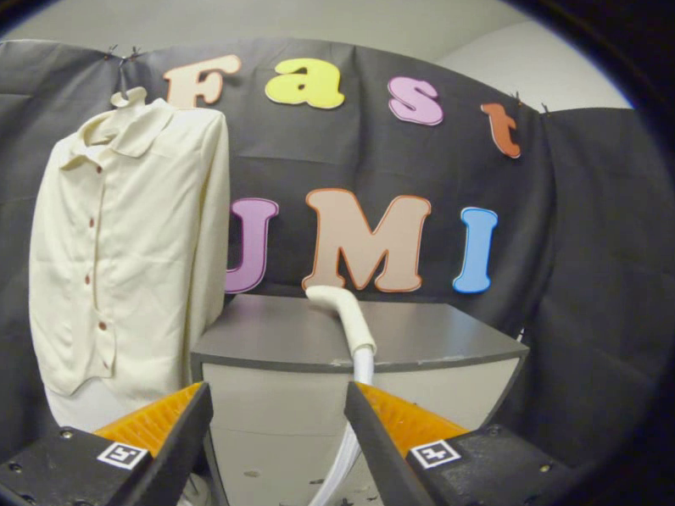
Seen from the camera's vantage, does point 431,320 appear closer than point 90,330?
No

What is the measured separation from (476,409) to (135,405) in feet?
1.889

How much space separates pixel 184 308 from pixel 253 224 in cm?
40.9

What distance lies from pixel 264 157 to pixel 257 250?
29.3 cm

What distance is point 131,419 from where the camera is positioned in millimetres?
70

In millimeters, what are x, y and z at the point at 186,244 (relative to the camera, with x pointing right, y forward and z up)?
(-203, 336, 17)

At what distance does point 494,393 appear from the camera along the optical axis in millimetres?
363

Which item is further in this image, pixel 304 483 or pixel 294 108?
pixel 294 108

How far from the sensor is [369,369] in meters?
0.294

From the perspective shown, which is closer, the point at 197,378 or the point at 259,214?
the point at 197,378

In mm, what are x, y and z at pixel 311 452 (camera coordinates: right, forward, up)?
(-23, 326, -353)

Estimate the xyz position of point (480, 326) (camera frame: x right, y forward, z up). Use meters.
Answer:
(0.297, 0.494, -0.159)

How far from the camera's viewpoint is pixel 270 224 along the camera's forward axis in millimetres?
712

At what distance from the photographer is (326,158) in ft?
2.361

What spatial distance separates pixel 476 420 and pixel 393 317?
29.4 centimetres

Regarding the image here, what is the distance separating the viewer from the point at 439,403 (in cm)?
33.9

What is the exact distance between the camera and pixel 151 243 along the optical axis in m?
0.316

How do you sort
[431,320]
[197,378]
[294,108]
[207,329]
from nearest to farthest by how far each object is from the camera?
1. [197,378]
2. [207,329]
3. [431,320]
4. [294,108]

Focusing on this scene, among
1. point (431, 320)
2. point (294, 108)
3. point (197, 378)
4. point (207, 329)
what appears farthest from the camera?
point (294, 108)

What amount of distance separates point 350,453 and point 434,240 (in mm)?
690

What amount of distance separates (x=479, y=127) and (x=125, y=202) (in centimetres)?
104.3

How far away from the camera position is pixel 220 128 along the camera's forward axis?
370 mm

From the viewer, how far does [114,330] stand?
11.80 inches
